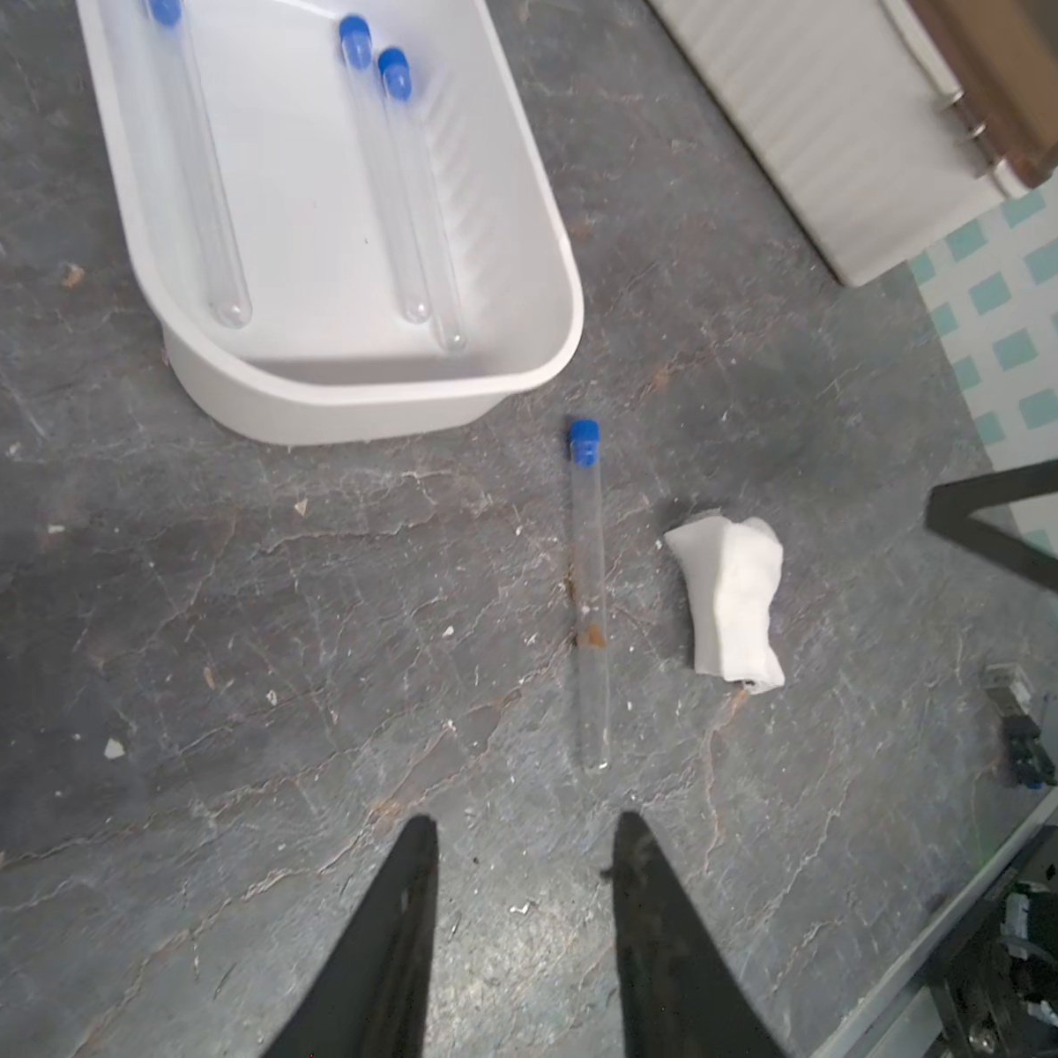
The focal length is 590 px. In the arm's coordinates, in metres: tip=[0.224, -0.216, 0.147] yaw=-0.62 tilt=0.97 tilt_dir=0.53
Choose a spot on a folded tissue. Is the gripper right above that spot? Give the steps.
Folded tissue: at (732, 600)
Going straight down, the gripper lands at: (319, 805)
Error right in the picture: about 0.186 m
Error up in the picture: about 0.084 m
Picture right, in the arm's axes = (cos(yaw), sin(yaw)) = (cos(-0.62), sin(-0.62)) = (0.814, -0.581)
Picture up, in the arm's axes = (-sin(yaw), cos(yaw)) = (0.581, 0.814)
Move = error right * picture right + error up * picture up = 0.186 * (0.814, -0.581) + 0.084 * (0.581, 0.814) = (0.200, -0.040) m
Target = tip + move = (0.224, -0.216) + (0.200, -0.040) = (0.424, -0.256) m
Distance to move = sqrt(0.200^2 + (-0.040)^2) = 0.204 m
Lined up (within 0.02 m)? 0.204 >= 0.02, so no
